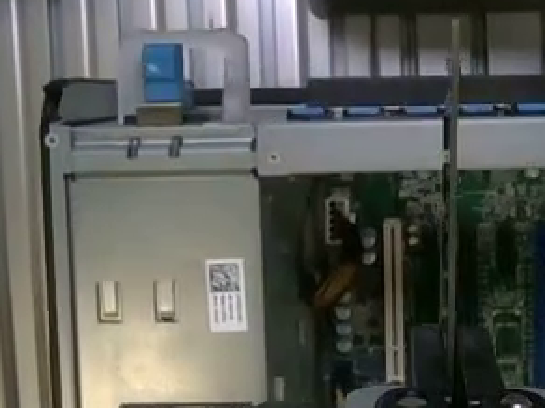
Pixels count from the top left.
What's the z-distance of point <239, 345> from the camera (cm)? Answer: roughly 26.5 cm
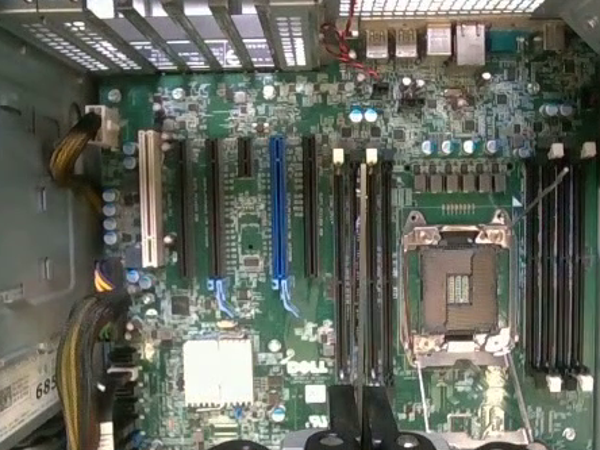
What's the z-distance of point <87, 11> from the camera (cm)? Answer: roughly 24.1 cm
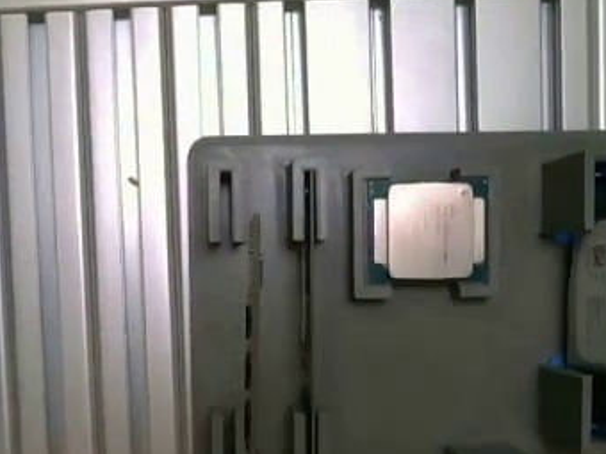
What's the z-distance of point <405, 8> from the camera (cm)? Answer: roughly 35.0 cm
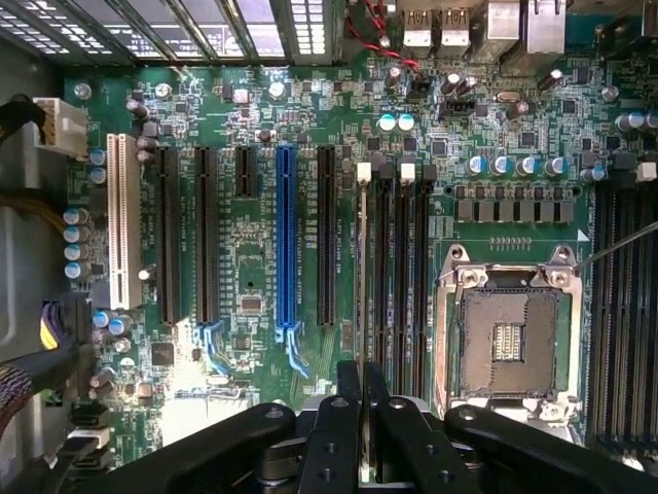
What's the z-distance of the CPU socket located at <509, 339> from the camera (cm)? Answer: roughly 21.0 cm
